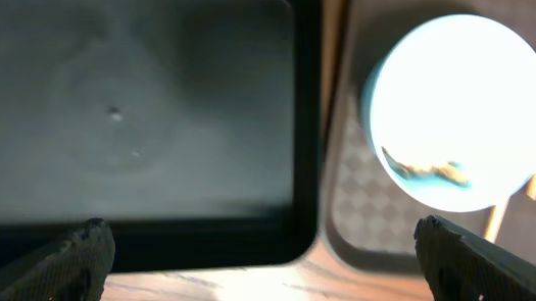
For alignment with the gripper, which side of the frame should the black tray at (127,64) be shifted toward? right
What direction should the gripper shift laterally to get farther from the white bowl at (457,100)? left
